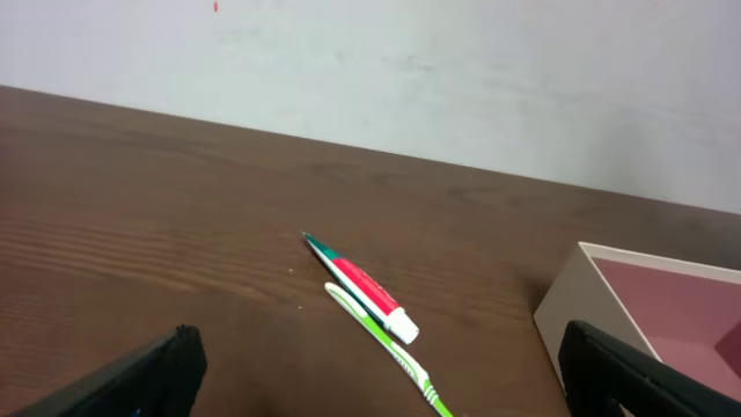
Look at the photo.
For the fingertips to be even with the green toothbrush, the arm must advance 0.12 m.
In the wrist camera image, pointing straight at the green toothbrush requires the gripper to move down.
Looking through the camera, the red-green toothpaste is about 0.32 m away.
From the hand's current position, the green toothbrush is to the right.
